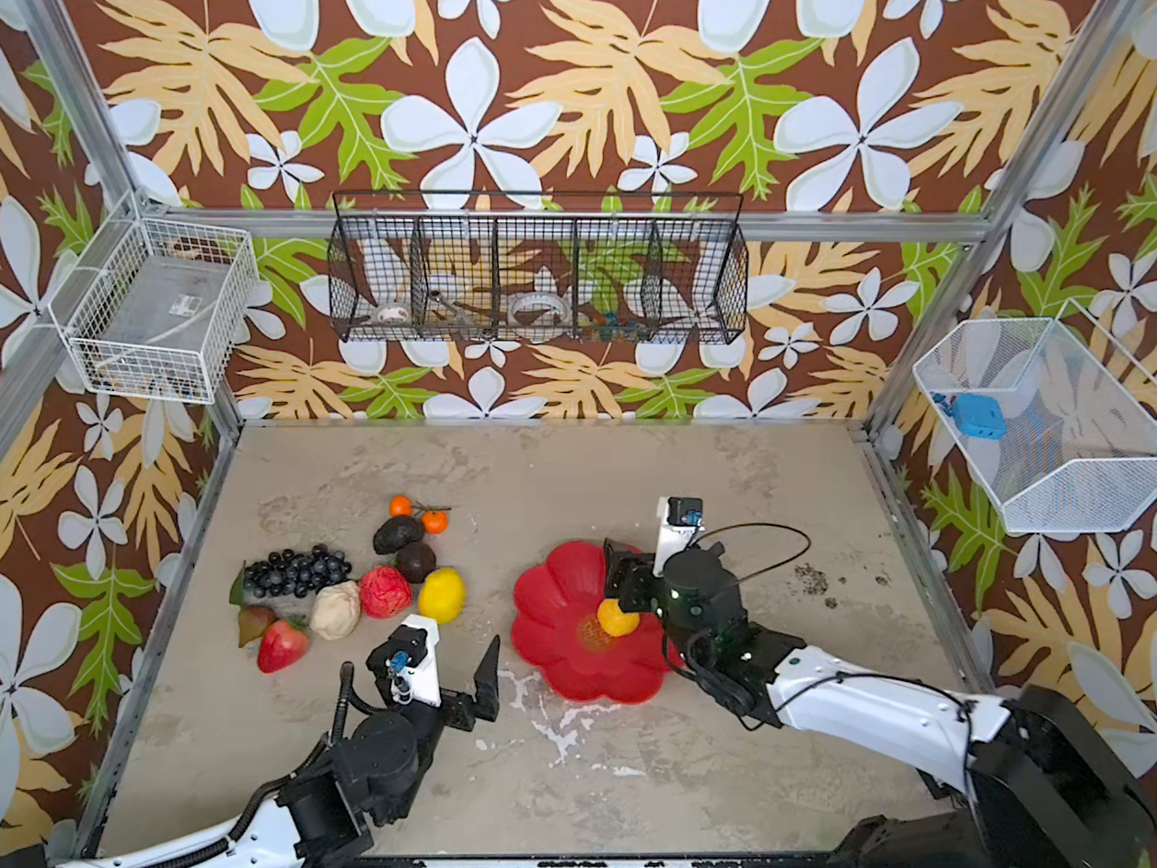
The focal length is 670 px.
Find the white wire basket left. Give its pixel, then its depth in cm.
(157, 308), 86.9 cm
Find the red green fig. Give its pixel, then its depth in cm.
(254, 619), 93.5 cm
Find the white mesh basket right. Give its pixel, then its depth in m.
(1087, 445), 0.793 m
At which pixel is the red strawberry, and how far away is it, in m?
(283, 643), 0.913 m
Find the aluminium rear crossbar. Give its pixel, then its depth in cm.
(200, 221), 92.8 cm
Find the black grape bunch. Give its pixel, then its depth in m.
(284, 572), 0.974 m
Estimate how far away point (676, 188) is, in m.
0.923
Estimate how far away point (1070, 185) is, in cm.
83.5
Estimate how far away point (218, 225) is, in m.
0.911
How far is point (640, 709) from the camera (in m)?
0.897
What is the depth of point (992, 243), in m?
0.956
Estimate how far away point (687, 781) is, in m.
0.843
